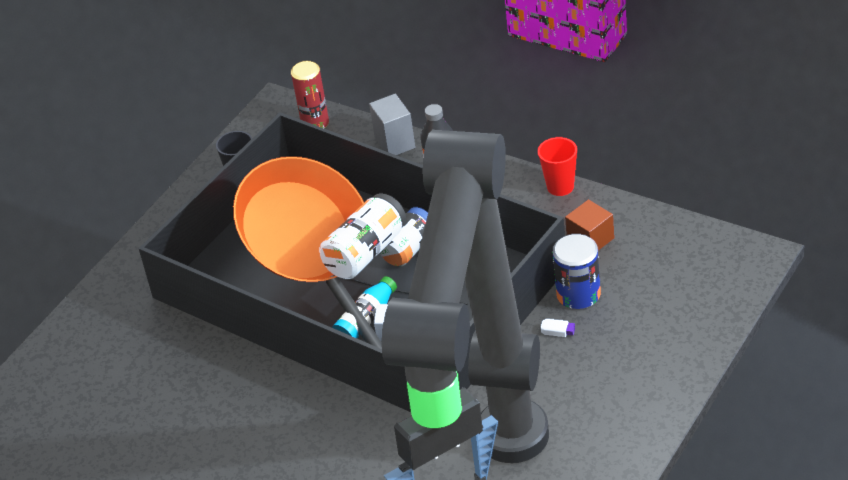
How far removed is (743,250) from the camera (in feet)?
11.029

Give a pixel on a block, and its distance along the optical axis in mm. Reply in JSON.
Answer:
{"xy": [392, 125], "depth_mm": 3588}

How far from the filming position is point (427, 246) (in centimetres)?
252.2

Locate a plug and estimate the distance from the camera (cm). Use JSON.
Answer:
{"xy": [557, 328], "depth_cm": 325.3}

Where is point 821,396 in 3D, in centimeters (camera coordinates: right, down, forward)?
(78.4, 30.9, 390.0)

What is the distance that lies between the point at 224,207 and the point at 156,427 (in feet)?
1.569

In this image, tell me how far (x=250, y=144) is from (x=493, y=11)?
153.3 centimetres

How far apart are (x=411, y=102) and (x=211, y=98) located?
0.494m

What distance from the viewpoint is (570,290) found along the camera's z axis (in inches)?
128.77

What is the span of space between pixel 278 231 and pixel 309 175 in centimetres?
12.2

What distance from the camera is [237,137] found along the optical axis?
3.579 meters

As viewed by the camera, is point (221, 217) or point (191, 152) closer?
point (221, 217)

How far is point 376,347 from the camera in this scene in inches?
123.00

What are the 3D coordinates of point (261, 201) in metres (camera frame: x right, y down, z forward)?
(-0.279, -0.066, 3.389)

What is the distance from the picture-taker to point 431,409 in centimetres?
252.4

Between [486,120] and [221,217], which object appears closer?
[221,217]

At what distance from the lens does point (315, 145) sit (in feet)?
11.695

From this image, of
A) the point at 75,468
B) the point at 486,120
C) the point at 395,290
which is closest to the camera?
the point at 75,468

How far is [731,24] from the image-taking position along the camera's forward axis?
4.778m
